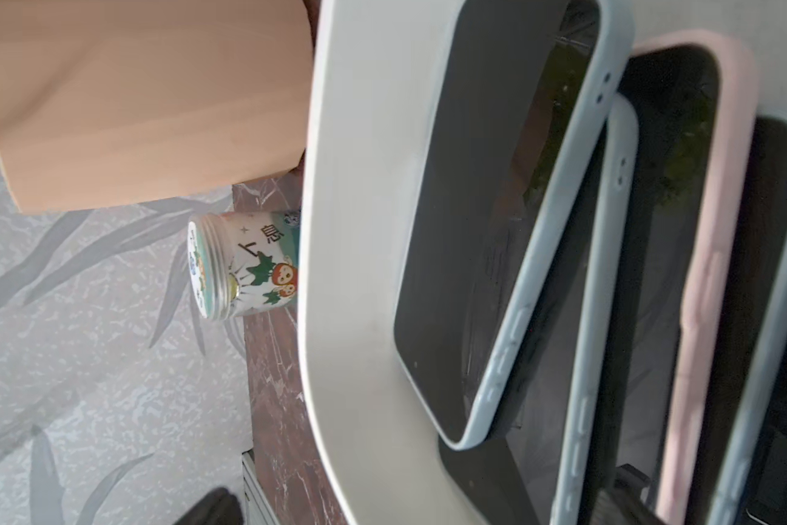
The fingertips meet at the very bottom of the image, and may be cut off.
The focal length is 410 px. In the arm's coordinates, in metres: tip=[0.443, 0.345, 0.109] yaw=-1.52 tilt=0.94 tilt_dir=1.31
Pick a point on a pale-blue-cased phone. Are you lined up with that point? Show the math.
Pale-blue-cased phone: pixel (573, 408)
Where the gripper would land if lowered straight down: (558, 421)
Offset right in the picture ≈ 0.005 m
Offset up in the picture ≈ 0.007 m
Picture right, in the arm's axes = (cos(yaw), sin(yaw)) = (cos(-1.52), sin(-1.52)) = (0.051, -0.999)
Picture up, in the arm's axes = (-sin(yaw), cos(yaw)) = (0.999, 0.051)
Move = offset right × picture right + offset up × picture up = 0.005 × (0.051, -0.999) + 0.007 × (0.999, 0.051) = (0.007, -0.005) m
New position = tip + move = (0.443, 0.345) + (0.007, -0.005) = (0.450, 0.340) m
Length of the move = √(0.007² + (-0.005)²) = 0.009 m
Lined up (within 0.02 m)? 0.009 < 0.02, so yes
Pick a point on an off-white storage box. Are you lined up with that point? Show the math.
Off-white storage box: pixel (370, 219)
Where the gripper would land if lowered straight down: (558, 421)
Offset right in the picture ≈ -0.088 m
Offset up in the picture ≈ 0.053 m
Picture right, in the arm's axes = (cos(yaw), sin(yaw)) = (cos(-1.52), sin(-1.52)) = (0.051, -0.999)
Picture up, in the arm's axes = (-sin(yaw), cos(yaw)) = (0.999, 0.051)
Move = offset right × picture right + offset up × picture up = -0.088 × (0.051, -0.999) + 0.053 × (0.999, 0.051) = (0.048, 0.091) m
New position = tip + move = (0.443, 0.345) + (0.048, 0.091) = (0.491, 0.436) m
Length of the move = √(0.048² + 0.091²) = 0.103 m
Lined up (within 0.02 m)? 0.103 ≥ 0.02, so no
